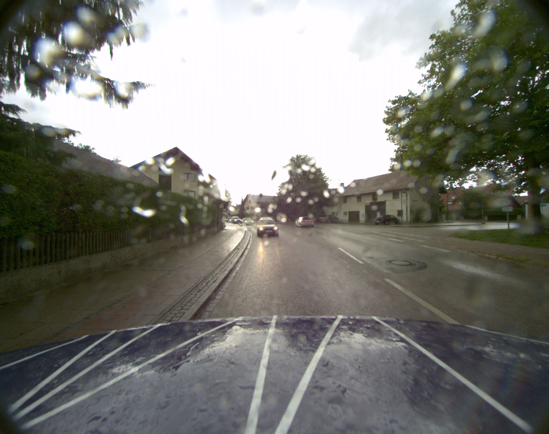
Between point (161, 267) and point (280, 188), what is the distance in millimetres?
40904

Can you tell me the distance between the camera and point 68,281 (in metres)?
4.19

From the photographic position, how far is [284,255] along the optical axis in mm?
8288

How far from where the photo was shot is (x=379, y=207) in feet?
104

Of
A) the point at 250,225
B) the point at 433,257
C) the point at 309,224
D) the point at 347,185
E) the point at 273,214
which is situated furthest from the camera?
the point at 273,214

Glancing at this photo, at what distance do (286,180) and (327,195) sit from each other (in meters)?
10.8

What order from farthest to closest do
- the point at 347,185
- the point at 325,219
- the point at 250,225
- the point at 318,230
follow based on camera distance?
the point at 347,185 > the point at 250,225 > the point at 325,219 > the point at 318,230

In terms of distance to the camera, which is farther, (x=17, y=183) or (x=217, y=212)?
(x=217, y=212)

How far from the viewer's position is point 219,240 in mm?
13143

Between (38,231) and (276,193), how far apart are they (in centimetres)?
4014

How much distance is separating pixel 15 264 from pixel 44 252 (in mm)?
401

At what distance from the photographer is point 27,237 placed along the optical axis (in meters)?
3.48

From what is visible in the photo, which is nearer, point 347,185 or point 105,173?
point 105,173

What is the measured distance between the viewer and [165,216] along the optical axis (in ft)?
26.7

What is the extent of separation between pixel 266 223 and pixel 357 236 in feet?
26.6

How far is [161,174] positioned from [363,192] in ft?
110

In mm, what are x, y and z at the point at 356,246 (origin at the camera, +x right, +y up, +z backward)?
(4084, -1390, -9674)

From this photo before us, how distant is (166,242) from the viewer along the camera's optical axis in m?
8.38

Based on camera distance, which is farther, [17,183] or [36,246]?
[36,246]

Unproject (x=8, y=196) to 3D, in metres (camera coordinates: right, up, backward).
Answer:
(-4.47, 0.38, -3.23)

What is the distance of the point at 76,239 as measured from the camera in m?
4.42

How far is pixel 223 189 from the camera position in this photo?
21.0 meters

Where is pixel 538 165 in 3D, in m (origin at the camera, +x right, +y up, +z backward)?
(14.76, 3.01, -10.83)
